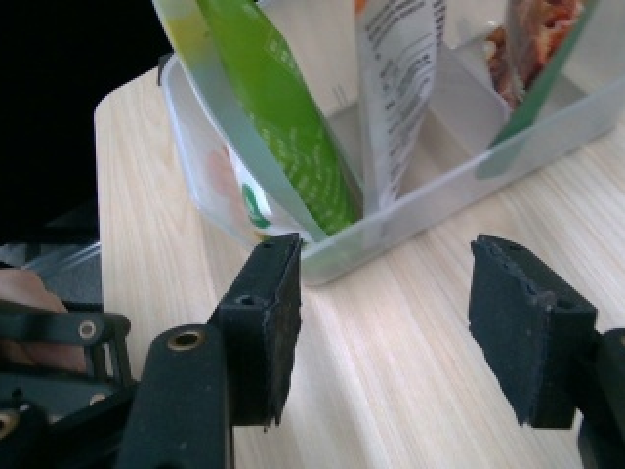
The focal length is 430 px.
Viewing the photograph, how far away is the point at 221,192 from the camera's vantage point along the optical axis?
222 millimetres

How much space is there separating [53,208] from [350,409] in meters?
1.16

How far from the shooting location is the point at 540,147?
0.21m

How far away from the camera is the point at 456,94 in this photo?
28.6 cm

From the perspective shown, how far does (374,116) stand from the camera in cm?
17.4

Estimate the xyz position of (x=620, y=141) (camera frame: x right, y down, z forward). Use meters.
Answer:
(0.175, -0.053, 0.227)

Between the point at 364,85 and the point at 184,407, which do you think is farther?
the point at 364,85

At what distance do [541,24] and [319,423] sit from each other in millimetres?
215

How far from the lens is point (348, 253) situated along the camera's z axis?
0.22 metres

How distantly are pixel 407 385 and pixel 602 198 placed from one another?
0.14 meters

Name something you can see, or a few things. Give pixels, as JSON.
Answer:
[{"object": "clear plastic bin", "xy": [557, 126]}]

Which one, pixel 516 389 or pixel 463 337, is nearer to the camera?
pixel 516 389

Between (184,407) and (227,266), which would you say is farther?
(227,266)

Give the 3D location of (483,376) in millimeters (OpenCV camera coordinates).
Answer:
(82, 68, 196)

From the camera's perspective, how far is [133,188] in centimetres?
35.5

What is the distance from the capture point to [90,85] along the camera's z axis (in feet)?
2.95

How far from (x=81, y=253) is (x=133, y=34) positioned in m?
0.75

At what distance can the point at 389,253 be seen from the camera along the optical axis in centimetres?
24.6
